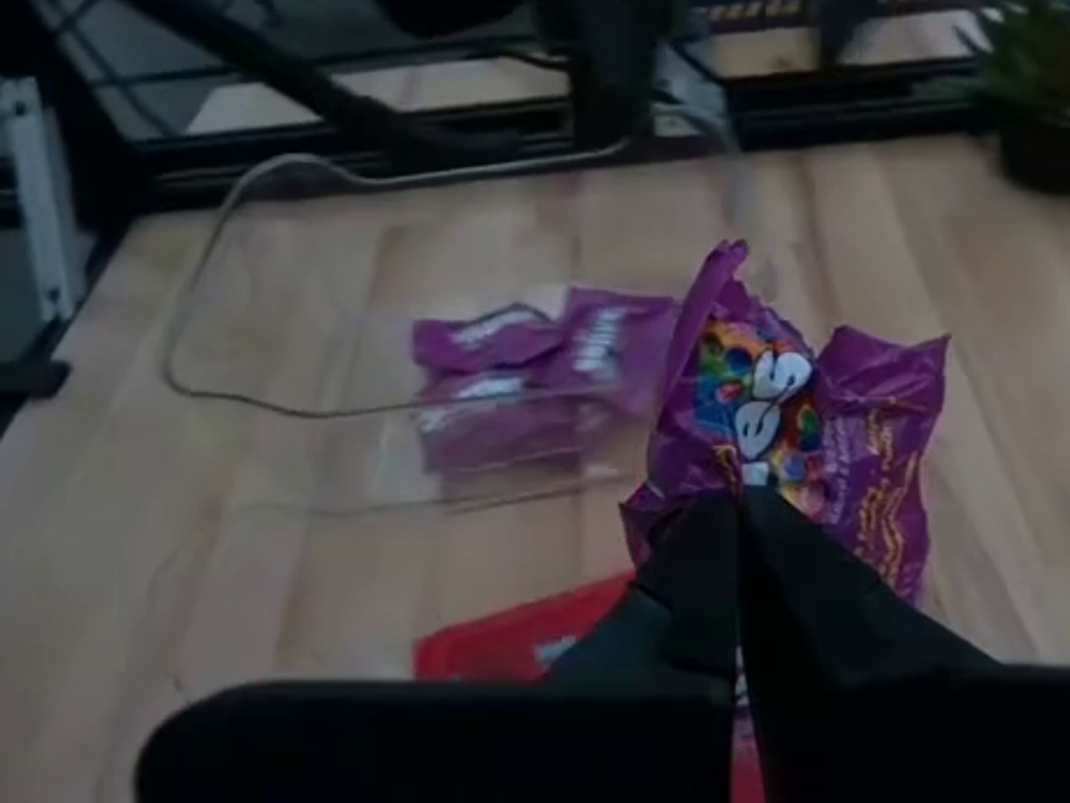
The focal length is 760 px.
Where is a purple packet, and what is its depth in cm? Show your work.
Pixel: (514, 335)
Edges: (411, 351), (563, 328)
Span in the image = sqrt((563 - 411)**2 + (351 - 328)**2) = 154 px
Real span ~ 8.5 cm
Depth = focal length * real span / span in the image = 760 * 8.5 / 154 = 41.9 cm
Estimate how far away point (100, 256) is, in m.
0.519
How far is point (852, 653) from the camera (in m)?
0.062
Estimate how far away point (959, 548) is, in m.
0.338
